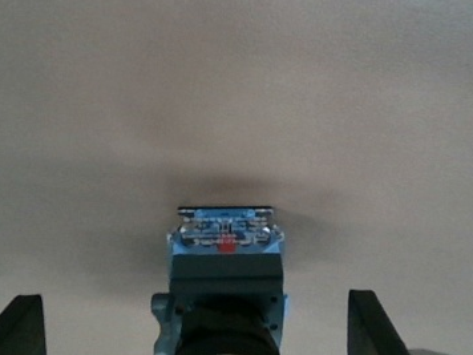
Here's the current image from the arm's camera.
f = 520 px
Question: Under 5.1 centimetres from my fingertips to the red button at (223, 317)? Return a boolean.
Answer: true

